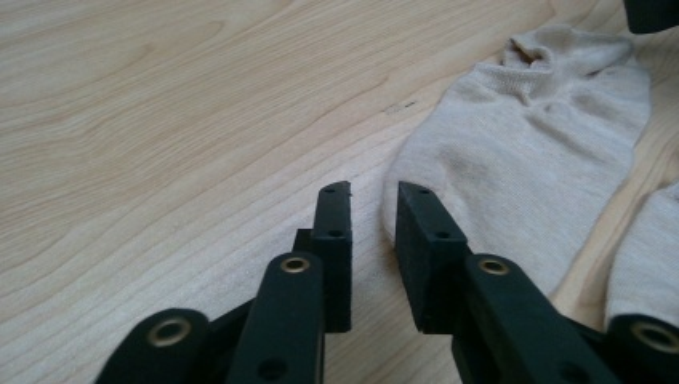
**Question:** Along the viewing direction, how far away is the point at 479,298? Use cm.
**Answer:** 6.2

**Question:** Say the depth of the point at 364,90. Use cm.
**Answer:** 17.7

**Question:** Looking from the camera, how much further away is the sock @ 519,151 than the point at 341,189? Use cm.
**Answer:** 5.0

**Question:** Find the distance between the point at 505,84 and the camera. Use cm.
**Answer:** 17.5

